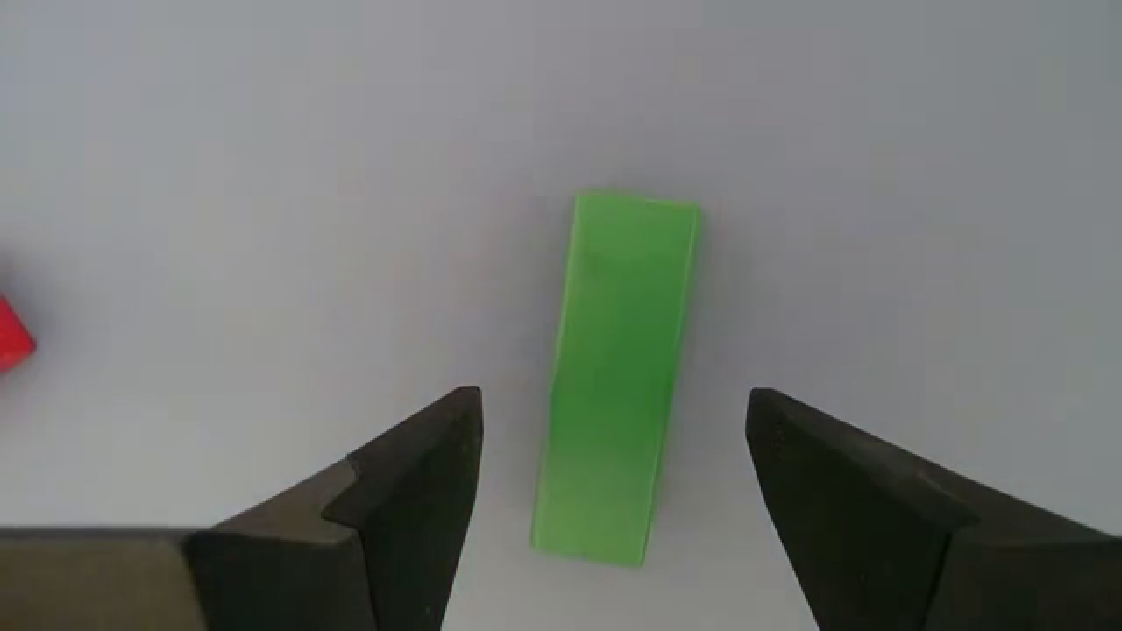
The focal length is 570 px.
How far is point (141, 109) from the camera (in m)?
0.13
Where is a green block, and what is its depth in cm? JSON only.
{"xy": [633, 239], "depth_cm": 10.9}
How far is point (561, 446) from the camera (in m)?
0.12
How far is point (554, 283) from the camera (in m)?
0.12
